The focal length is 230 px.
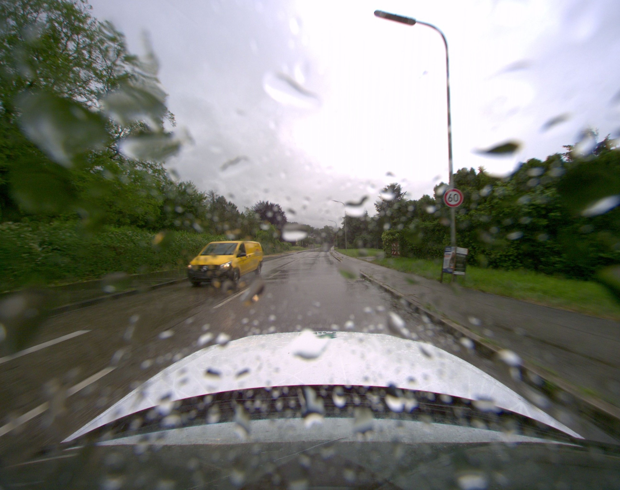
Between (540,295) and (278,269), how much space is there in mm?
13027

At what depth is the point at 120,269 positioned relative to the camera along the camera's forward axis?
39.0ft

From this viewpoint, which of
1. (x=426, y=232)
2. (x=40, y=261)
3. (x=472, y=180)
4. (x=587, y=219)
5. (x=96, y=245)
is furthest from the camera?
(x=426, y=232)

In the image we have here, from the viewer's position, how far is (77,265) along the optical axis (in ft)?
33.1

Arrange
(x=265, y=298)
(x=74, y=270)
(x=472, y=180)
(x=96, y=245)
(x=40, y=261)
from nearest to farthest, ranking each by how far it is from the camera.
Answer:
(x=265, y=298) < (x=40, y=261) < (x=74, y=270) < (x=96, y=245) < (x=472, y=180)

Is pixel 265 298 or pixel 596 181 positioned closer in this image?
pixel 265 298

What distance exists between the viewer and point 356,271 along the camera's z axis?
13060mm

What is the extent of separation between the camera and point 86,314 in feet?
18.8

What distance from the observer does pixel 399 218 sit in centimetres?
1873

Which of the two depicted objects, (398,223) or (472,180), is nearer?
(472,180)

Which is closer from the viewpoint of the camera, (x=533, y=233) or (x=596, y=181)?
(x=596, y=181)

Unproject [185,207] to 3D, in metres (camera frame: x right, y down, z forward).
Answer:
(-12.23, -3.42, 22.05)

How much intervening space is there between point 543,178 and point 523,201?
1253mm

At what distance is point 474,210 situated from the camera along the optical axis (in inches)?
416

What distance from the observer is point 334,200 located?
38205mm

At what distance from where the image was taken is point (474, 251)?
11.5 metres

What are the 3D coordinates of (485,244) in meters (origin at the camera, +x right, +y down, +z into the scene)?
(7.90, 0.06, 10.70)

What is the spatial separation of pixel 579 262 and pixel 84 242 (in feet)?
61.8

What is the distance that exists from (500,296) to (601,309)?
1642 millimetres

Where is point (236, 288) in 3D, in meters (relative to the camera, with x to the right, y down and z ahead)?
(-2.86, 1.65, 8.58)

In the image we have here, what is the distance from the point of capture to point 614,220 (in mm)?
6930

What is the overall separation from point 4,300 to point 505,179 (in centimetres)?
1985

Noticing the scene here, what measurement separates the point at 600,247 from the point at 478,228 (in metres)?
4.37
